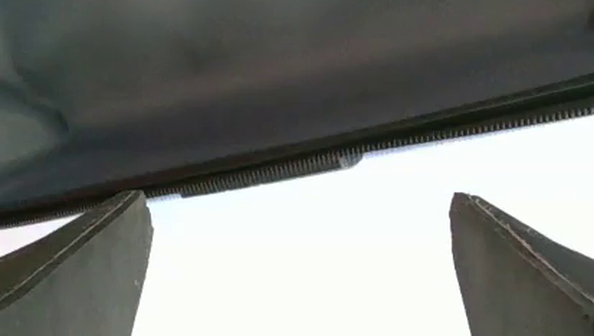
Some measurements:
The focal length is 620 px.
depth at point (297, 216): 31.5 centimetres
line length point (10, 310) to point (338, 218): 23.8 centimetres
depth to point (407, 296): 31.2 centimetres
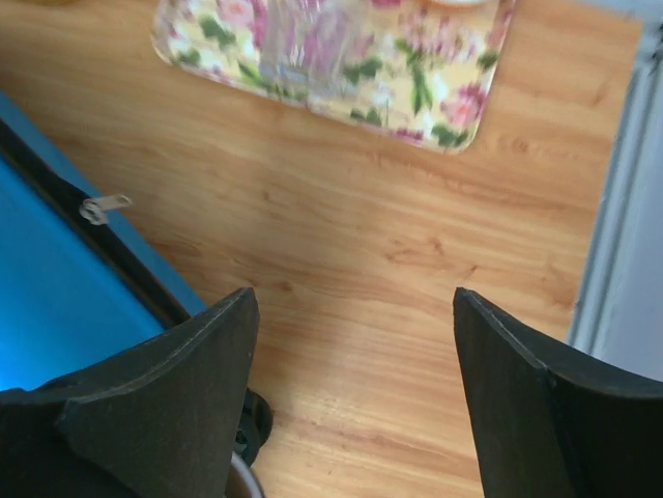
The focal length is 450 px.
depth at point (435, 50): 40.6 centimetres
line length point (630, 195) to point (527, 378): 43.3 centimetres
depth to point (167, 34): 40.7 centimetres
